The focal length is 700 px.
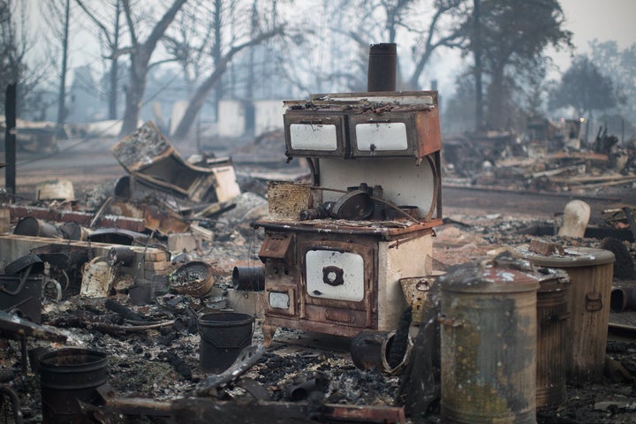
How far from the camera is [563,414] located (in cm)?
479

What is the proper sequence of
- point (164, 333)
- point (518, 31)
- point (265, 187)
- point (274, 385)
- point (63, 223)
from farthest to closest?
1. point (518, 31)
2. point (265, 187)
3. point (63, 223)
4. point (164, 333)
5. point (274, 385)

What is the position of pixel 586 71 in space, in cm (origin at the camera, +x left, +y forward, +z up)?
(-1981, 5191, 1031)

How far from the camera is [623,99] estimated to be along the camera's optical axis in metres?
48.7

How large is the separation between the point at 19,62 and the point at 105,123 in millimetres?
9590

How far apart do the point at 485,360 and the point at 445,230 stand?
9.17 meters

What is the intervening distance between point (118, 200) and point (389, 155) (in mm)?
6588

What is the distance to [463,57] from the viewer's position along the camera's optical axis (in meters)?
38.8

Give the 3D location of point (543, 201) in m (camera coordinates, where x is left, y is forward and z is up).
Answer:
(-5.92, 18.48, 0.27)

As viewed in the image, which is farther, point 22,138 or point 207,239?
point 22,138

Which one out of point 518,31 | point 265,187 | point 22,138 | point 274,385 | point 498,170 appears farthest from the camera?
point 518,31

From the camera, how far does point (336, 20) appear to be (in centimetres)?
5578

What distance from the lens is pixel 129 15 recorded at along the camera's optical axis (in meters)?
36.8

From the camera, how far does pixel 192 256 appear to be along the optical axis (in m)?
10.5

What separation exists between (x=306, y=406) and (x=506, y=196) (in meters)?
16.5

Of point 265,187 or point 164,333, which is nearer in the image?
point 164,333

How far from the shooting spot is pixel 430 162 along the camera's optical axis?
23.0 feet

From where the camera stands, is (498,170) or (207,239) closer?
(207,239)

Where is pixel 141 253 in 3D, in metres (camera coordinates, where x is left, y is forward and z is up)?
(2.17, 8.69, -0.51)

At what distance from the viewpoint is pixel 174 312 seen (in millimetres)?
7660

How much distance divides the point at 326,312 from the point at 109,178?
17.1 meters

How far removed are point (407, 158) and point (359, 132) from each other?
0.80 meters

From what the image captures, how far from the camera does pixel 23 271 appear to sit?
6.70 m
